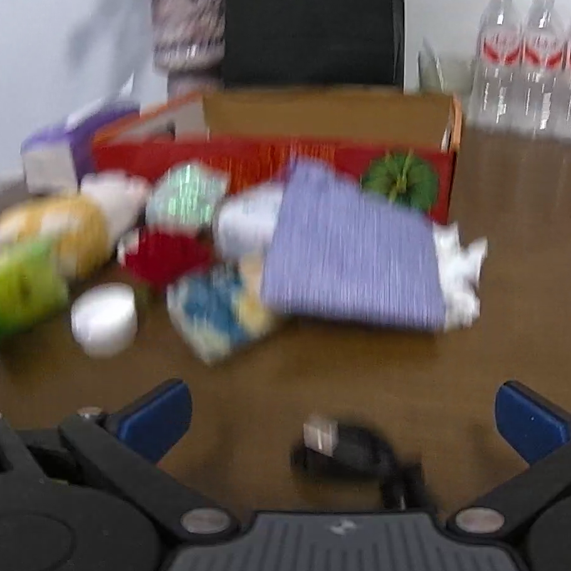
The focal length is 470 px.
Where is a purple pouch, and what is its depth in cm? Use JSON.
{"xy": [348, 253], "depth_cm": 25.7}
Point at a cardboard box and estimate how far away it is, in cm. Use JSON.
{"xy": [296, 120], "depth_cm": 55.6}
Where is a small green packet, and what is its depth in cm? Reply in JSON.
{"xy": [17, 287], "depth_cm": 24.2}
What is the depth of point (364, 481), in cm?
17.7
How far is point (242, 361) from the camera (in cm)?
23.8
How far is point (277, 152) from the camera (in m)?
0.346
